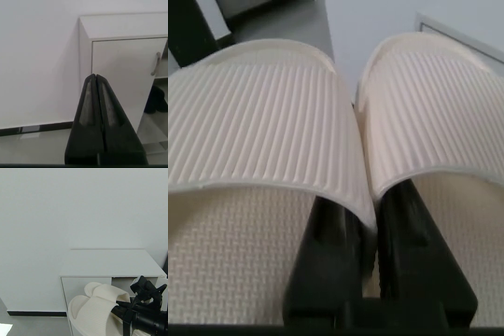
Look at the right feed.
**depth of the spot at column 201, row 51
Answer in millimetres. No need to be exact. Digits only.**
1718

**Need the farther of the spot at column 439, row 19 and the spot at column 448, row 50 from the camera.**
spot at column 439, row 19

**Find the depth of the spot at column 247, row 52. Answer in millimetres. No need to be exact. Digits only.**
150

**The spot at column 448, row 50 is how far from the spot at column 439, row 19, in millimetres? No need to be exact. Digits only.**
176

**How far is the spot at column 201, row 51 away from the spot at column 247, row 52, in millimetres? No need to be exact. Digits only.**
1826

